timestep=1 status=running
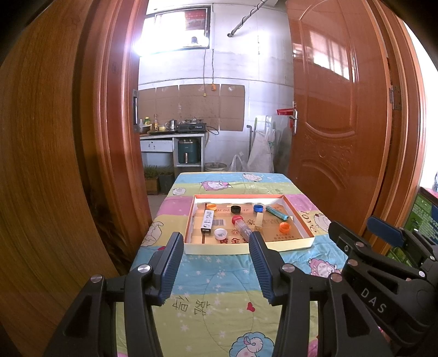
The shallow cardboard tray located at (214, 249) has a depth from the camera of 33.3 centimeters.
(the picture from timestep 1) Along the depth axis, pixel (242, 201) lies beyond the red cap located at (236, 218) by 10.2 centimeters.
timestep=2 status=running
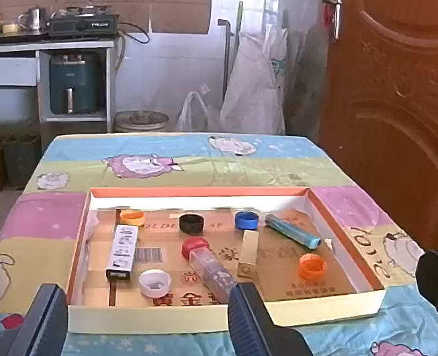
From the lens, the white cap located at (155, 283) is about 39.3 centimeters away.
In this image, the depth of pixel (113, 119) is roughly 197.1 centimeters.
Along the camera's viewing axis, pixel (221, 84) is 229.8 centimeters out.
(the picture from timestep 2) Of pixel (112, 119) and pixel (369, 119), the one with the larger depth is pixel (112, 119).
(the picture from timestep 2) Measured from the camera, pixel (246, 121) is 173.4 centimeters away.
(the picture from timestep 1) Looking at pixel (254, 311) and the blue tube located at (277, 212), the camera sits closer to pixel (254, 311).
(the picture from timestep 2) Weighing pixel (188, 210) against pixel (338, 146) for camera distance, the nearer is pixel (188, 210).
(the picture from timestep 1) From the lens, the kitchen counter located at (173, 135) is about 169.8 centimeters away.
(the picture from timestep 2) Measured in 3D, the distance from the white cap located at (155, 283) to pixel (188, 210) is 15.9 centimeters.
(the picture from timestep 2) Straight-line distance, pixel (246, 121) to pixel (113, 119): 67.8 centimeters.
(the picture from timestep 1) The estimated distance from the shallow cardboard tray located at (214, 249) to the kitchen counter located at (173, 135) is 161.3 centimeters.
